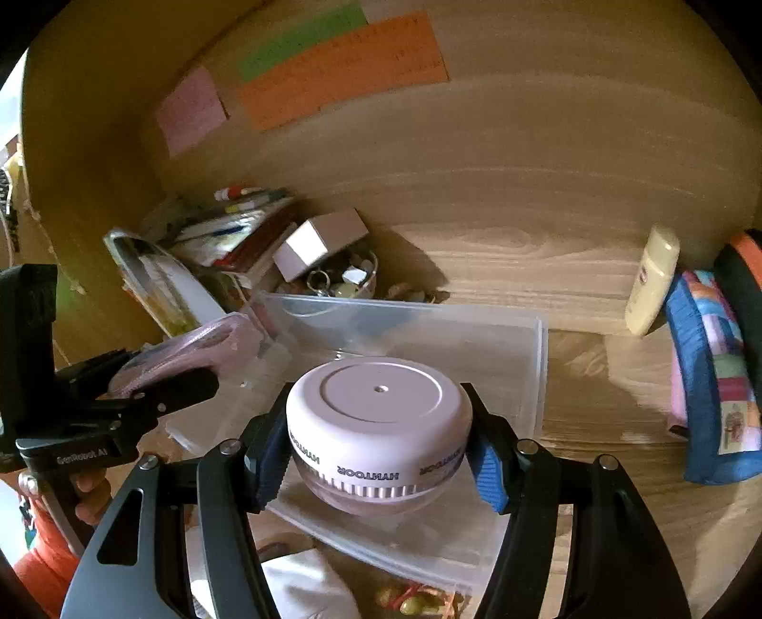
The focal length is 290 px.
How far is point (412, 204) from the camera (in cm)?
26.2
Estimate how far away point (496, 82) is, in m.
0.15
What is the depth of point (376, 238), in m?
0.31
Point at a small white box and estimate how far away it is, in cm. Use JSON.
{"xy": [324, 235], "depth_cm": 24.6}
